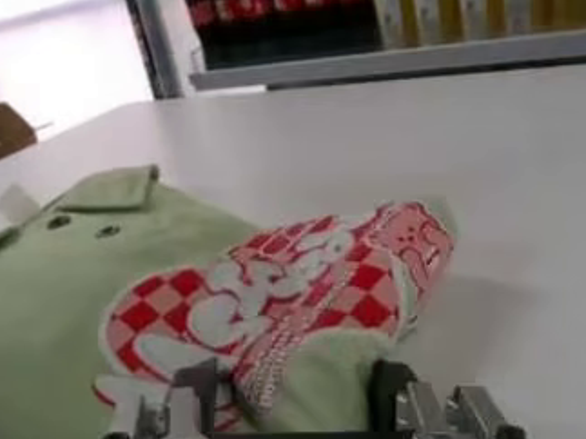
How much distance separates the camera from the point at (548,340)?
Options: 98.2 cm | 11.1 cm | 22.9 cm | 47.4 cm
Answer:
22.9 cm
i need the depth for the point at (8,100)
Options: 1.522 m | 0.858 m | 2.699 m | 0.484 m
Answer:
2.699 m
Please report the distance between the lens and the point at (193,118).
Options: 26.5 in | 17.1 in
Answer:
26.5 in
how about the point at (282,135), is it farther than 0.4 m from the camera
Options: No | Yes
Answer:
Yes
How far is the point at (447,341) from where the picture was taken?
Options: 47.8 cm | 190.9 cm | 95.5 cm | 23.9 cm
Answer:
23.9 cm
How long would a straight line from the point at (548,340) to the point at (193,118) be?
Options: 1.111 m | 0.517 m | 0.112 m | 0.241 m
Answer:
0.517 m
